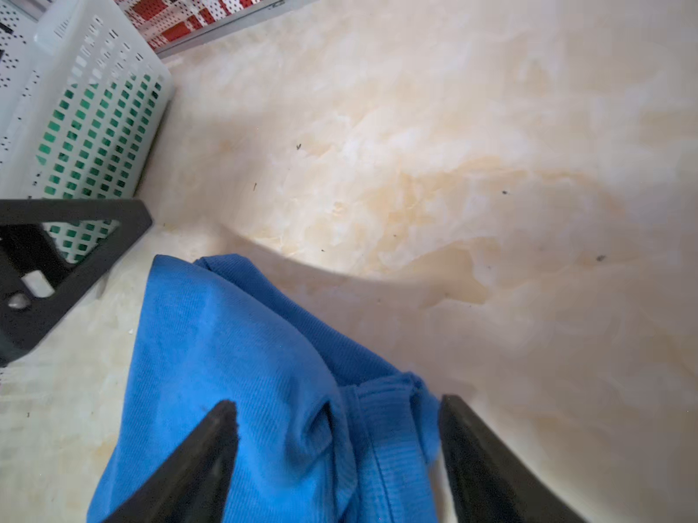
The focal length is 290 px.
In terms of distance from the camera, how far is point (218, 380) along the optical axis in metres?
0.130

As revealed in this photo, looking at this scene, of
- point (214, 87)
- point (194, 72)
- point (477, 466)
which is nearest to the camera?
point (477, 466)

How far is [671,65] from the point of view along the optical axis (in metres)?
0.122

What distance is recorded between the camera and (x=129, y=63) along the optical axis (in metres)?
0.295

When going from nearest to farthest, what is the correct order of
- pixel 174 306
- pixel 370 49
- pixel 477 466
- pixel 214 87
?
pixel 477 466
pixel 174 306
pixel 370 49
pixel 214 87

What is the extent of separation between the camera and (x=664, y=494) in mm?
98

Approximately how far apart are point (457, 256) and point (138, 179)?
373 mm

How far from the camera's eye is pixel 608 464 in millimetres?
105

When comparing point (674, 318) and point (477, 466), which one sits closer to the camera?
point (477, 466)

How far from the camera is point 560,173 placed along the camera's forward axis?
0.132 m

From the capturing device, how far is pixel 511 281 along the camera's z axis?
132 millimetres

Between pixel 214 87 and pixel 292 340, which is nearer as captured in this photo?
pixel 292 340

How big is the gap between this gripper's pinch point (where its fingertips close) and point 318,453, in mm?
23

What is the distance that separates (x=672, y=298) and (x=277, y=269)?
0.187 m

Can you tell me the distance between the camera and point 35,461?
12.38 inches

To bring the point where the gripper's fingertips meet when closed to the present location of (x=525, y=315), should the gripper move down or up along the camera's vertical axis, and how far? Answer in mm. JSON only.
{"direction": "up", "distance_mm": 27}

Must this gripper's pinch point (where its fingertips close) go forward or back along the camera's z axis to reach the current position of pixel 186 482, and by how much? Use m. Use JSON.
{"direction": "back", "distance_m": 0.030}

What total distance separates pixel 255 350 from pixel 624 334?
5.59 inches

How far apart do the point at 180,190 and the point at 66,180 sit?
0.101 meters

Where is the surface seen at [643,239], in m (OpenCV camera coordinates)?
(0.109, -0.008, 0.114)

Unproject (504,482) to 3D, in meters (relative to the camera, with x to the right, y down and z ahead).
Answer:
(0.033, 0.044, 0.065)

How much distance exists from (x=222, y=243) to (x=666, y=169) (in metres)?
0.256

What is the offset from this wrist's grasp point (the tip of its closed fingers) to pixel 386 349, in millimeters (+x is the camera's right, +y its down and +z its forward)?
(24, -7, 56)

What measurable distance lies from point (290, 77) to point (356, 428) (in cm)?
24.9

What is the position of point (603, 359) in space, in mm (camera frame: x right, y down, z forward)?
(92, 33, 112)

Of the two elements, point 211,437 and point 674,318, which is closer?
point 211,437

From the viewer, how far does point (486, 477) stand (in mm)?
70
